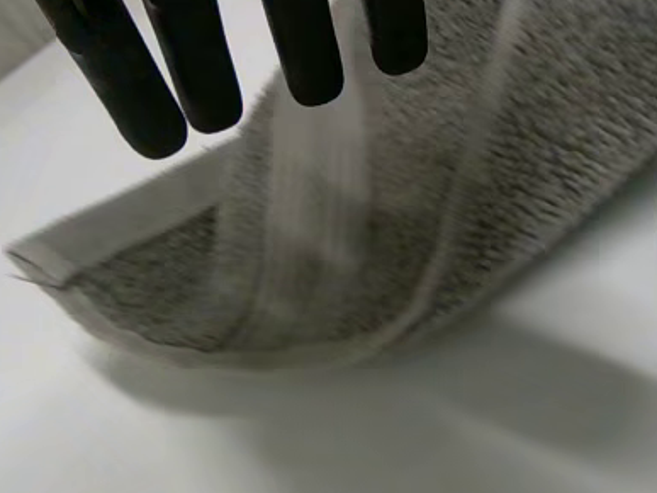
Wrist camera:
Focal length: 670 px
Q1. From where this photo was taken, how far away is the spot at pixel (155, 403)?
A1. around 32.9cm

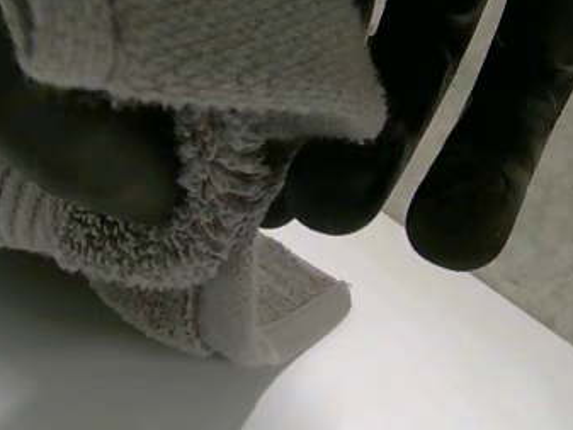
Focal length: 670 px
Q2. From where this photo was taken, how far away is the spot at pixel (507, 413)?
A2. around 41.1cm

